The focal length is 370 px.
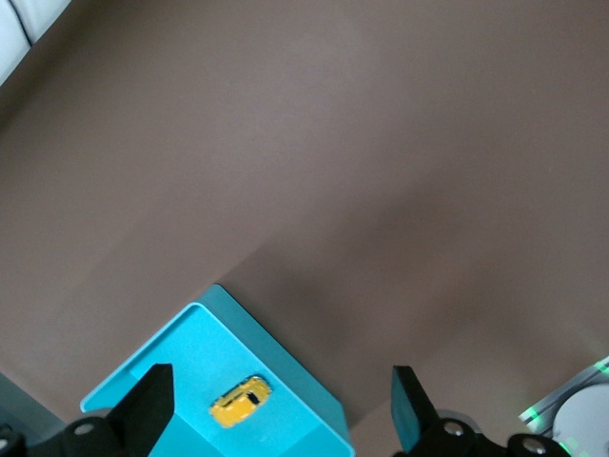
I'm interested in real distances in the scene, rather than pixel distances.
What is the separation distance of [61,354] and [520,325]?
2.440ft

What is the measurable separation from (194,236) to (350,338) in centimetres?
29.0

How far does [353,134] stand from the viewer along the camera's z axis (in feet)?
1.703

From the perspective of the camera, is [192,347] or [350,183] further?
[192,347]

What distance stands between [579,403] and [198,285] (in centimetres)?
63.1

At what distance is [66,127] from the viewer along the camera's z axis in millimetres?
519

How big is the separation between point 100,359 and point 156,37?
501 mm

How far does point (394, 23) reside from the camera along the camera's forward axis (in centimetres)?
48.7

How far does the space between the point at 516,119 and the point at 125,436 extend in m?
0.575

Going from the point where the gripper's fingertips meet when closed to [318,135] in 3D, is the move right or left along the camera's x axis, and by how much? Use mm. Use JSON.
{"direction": "right", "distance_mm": 26}

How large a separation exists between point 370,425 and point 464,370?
7.18 inches

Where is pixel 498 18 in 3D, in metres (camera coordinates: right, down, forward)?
(0.253, -0.284, 0.485)

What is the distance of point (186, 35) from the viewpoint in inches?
19.37

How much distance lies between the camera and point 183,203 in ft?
1.779

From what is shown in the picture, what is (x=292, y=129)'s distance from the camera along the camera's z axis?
1.699 feet

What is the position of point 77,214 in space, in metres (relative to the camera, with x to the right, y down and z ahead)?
(-0.343, -0.027, 0.547)

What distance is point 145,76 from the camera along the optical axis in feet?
1.652

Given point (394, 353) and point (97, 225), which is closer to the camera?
point (97, 225)

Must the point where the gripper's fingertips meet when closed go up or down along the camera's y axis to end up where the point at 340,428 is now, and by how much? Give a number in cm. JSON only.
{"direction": "down", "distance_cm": 21.9}

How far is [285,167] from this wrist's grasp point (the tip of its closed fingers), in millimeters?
398

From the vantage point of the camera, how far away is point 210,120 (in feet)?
1.694

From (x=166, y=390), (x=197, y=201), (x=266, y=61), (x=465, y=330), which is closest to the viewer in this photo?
(x=166, y=390)

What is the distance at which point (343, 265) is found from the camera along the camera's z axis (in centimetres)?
56.1

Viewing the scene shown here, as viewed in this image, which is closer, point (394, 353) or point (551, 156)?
point (551, 156)

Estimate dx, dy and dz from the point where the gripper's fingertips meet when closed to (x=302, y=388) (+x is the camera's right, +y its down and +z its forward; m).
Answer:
(0.003, 0.161, 0.362)

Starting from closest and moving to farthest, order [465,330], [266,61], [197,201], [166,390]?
1. [166,390]
2. [266,61]
3. [197,201]
4. [465,330]

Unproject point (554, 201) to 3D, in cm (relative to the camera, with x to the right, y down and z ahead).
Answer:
(36.3, -4.6, 53.8)
